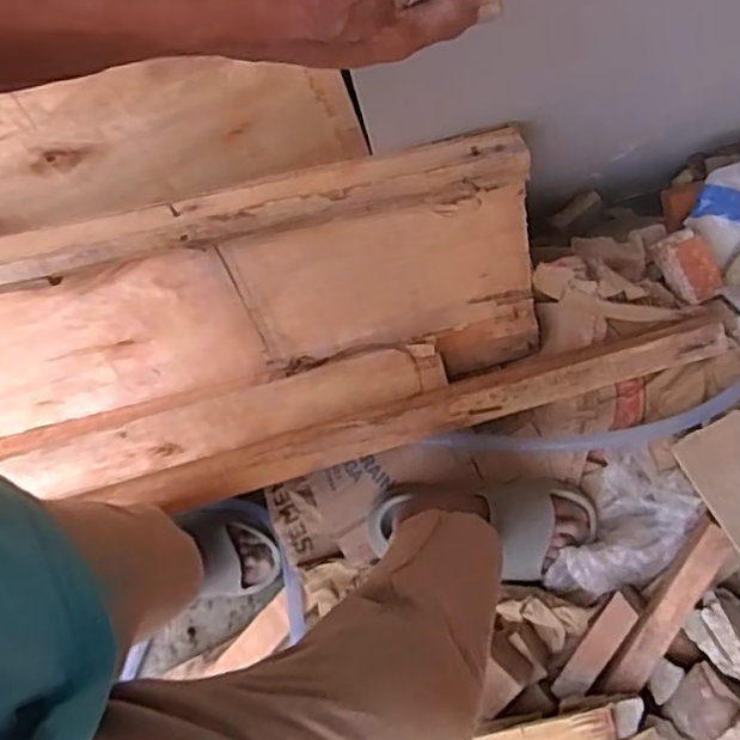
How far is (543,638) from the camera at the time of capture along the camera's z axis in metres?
0.884

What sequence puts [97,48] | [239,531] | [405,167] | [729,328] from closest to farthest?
[97,48] → [405,167] → [729,328] → [239,531]

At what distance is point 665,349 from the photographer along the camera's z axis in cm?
85.6

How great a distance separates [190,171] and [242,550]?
54.5cm

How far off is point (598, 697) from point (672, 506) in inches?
8.59

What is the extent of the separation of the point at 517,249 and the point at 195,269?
36.3 cm

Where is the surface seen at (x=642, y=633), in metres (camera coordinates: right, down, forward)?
(0.303, 0.285, 0.829)

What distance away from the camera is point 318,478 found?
3.402ft

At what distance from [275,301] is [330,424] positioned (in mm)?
166

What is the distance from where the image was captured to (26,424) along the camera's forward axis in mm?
982

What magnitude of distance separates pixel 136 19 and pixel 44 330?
0.599 meters

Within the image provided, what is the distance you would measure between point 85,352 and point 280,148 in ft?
1.071

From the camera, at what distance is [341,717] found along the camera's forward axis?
1.583ft

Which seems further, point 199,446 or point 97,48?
point 199,446

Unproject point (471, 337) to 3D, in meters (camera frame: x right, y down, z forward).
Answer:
(0.133, -0.045, 0.942)

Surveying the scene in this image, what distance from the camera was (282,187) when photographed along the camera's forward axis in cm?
73.2

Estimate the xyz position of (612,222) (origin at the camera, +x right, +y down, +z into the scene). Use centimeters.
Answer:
(37.8, -22.9, 109.0)

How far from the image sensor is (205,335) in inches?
35.77

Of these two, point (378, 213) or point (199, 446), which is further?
point (199, 446)

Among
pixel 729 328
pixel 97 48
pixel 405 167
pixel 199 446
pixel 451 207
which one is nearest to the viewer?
pixel 97 48

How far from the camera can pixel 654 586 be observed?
33.83 inches

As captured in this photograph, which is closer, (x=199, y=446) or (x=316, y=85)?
(x=316, y=85)

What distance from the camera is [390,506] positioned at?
955mm
